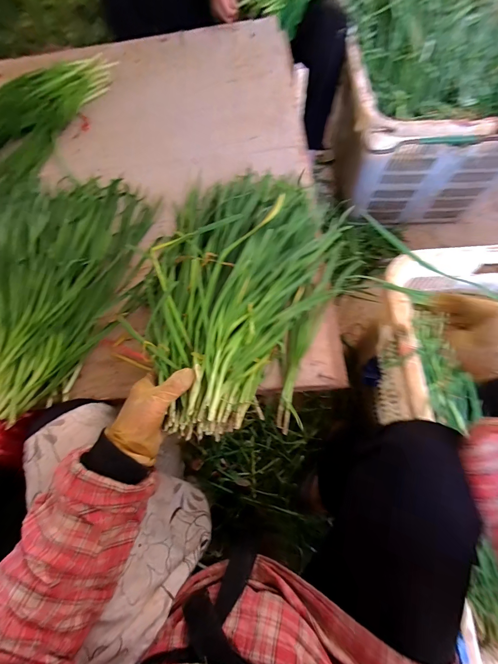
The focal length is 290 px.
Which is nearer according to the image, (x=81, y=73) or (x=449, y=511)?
(x=449, y=511)

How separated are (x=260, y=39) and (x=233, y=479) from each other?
102.4cm

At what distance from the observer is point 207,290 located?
377 millimetres

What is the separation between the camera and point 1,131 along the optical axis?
586 millimetres

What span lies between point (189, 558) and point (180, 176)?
61.8 centimetres

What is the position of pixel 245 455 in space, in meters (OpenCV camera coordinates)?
(-0.007, 0.294, 0.696)

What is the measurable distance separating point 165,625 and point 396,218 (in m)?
1.043

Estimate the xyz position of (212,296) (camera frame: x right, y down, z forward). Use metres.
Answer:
(-0.047, -0.046, 0.380)

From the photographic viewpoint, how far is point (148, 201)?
54.3 centimetres

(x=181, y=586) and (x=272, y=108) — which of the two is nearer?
(x=181, y=586)

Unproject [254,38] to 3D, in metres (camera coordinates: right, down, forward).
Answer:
(0.012, -0.690, 0.688)

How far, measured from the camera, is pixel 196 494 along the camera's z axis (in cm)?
53.3

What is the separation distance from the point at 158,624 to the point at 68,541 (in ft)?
0.513

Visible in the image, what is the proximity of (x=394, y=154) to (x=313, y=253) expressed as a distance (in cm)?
45.3

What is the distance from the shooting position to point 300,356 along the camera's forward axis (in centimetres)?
41.2

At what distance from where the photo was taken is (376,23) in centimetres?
77.0

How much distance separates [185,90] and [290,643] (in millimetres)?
923

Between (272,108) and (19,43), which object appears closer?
(272,108)

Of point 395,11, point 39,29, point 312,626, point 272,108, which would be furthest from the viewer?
point 39,29

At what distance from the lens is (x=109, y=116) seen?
24.69 inches

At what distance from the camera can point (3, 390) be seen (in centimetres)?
37.8

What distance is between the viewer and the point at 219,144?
578 mm

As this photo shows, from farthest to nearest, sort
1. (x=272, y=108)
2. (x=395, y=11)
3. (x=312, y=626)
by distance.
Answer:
(x=395, y=11) → (x=272, y=108) → (x=312, y=626)
